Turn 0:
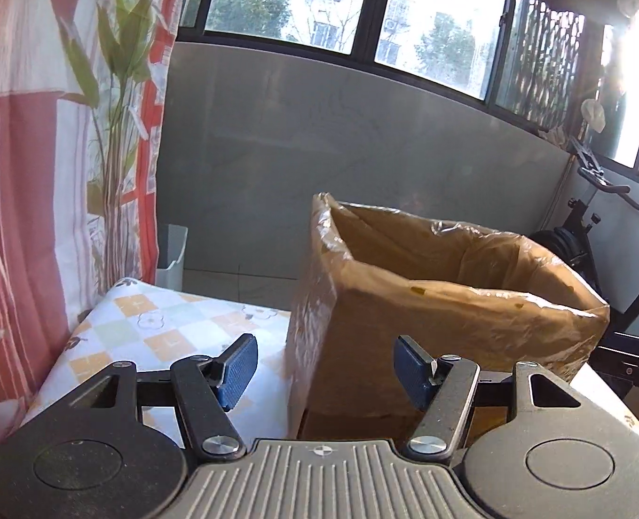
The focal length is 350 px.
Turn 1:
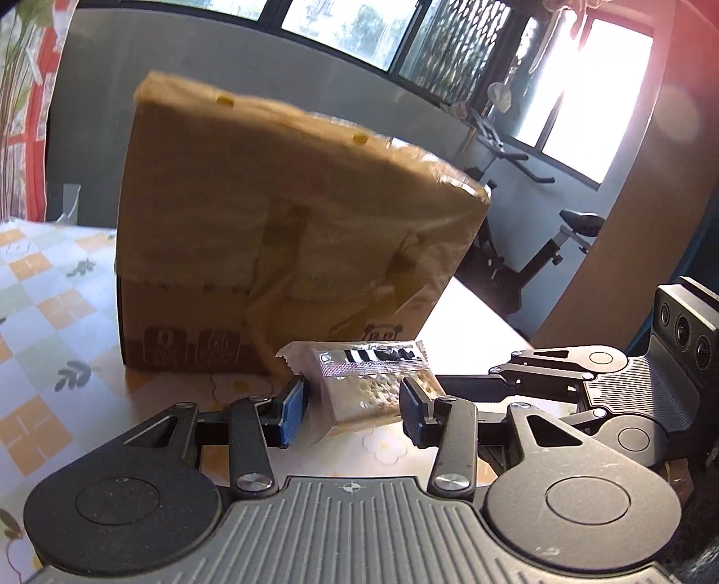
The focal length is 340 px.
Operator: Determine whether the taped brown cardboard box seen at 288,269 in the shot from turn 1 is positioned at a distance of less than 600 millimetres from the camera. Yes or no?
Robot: Yes.
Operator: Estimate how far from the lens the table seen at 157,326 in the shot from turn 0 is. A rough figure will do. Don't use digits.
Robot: Four hundred fifty-three millimetres.
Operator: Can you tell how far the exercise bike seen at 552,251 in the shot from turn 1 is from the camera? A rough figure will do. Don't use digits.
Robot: One thousand three hundred millimetres.
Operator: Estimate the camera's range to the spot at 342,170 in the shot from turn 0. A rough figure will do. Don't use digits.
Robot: One thousand four hundred seventy-four millimetres.
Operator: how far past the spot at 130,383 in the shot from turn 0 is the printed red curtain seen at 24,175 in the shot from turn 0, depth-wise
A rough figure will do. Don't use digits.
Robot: One hundred eighty-four millimetres.
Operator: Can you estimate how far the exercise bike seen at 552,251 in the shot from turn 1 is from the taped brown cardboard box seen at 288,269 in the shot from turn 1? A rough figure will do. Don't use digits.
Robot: One thousand four hundred forty-one millimetres.
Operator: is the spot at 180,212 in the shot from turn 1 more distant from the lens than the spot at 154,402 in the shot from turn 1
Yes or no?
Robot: No.
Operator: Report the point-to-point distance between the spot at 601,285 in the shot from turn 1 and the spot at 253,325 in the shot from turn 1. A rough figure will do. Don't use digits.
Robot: One thousand one hundred twenty-four millimetres.
